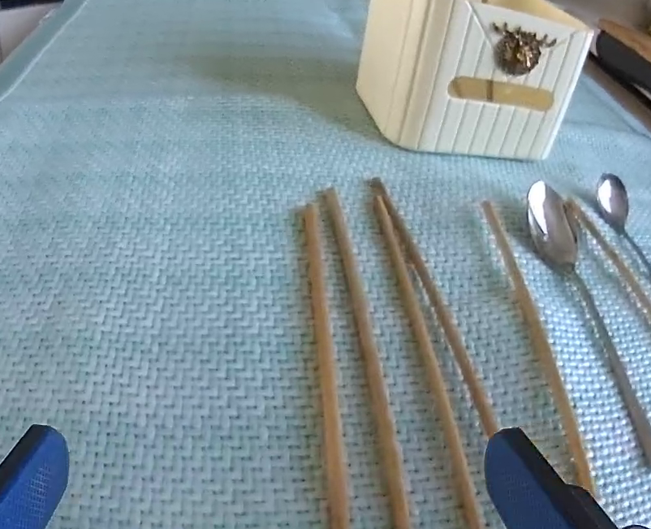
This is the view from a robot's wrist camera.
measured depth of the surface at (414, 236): 29.9 centimeters.
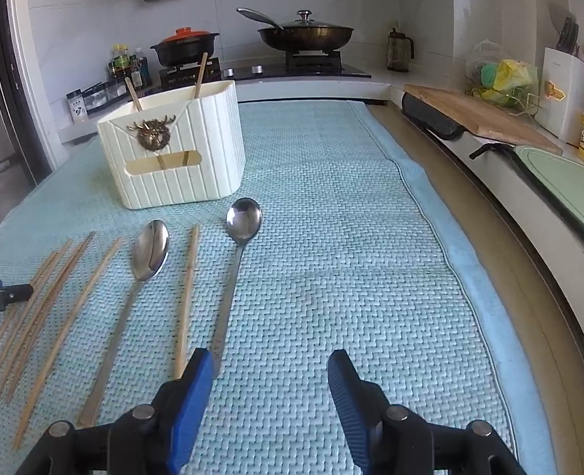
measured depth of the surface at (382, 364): 17.3 centimeters.
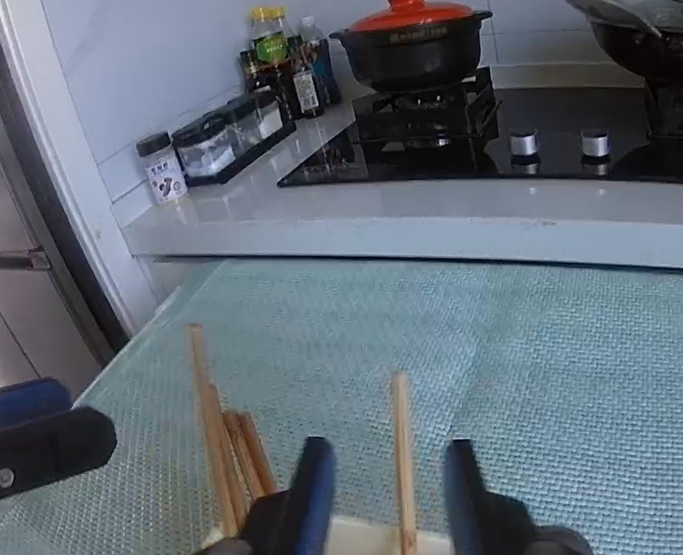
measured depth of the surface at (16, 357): 121.5 centimeters.
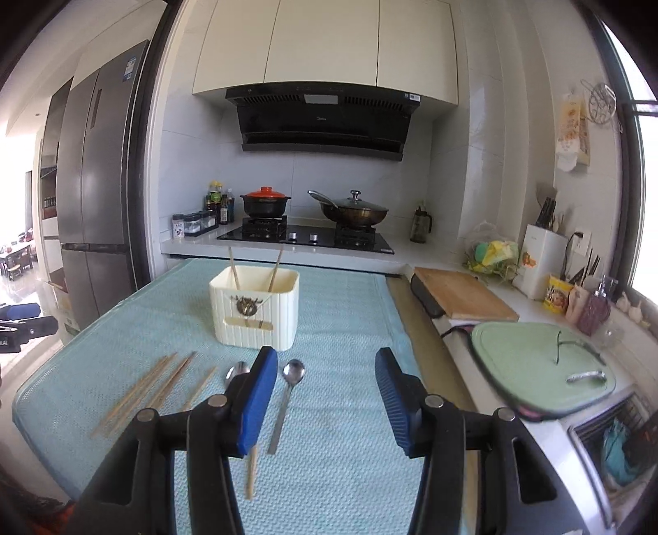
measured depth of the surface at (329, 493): 21.6 centimeters.
